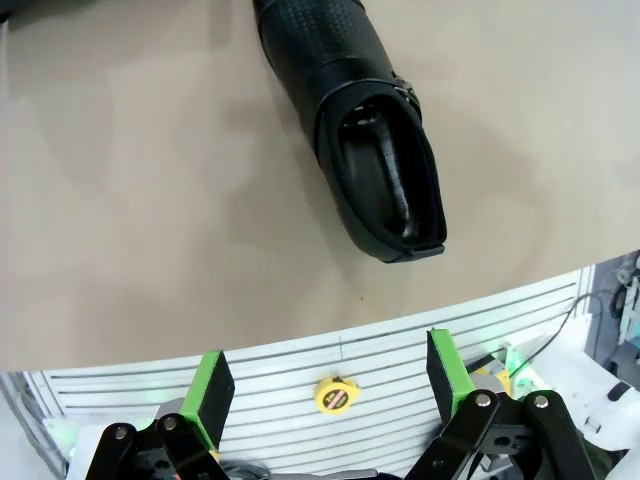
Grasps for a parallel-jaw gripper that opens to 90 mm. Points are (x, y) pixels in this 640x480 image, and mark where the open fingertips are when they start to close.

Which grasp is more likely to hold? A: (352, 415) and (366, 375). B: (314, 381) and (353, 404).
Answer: B

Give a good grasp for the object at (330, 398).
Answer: [[308, 402], [363, 382]]

